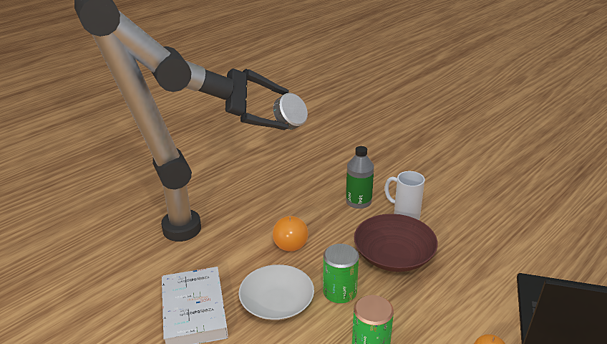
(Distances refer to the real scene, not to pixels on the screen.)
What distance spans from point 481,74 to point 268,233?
120.8 centimetres

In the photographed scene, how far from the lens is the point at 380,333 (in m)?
1.053

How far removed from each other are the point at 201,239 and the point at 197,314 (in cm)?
27.4

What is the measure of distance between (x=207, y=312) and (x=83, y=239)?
1.446ft

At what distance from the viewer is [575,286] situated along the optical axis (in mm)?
981

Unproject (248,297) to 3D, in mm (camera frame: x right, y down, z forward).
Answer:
(-118, 267, 1222)

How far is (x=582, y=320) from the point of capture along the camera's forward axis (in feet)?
3.361

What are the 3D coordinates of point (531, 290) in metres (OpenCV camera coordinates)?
(0.488, 0.254, 1.233)

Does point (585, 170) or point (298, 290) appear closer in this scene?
point (298, 290)

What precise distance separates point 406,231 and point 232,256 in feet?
1.387

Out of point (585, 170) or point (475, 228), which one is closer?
point (475, 228)

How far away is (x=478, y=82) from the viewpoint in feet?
6.995

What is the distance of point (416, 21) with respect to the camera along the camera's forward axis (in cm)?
270.5

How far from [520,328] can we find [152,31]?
2095mm

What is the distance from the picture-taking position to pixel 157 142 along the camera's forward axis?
1255 mm

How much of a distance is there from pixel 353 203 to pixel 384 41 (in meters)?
1.202

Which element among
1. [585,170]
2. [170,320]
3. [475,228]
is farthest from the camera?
[585,170]

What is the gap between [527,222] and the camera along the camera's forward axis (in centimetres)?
144.5

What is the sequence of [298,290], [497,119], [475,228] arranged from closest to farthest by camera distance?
1. [298,290]
2. [475,228]
3. [497,119]

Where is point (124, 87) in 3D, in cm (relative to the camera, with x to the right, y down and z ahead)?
(-36.4, -17.1, 116.7)

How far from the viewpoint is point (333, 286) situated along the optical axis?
3.925ft

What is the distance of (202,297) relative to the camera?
1200 millimetres
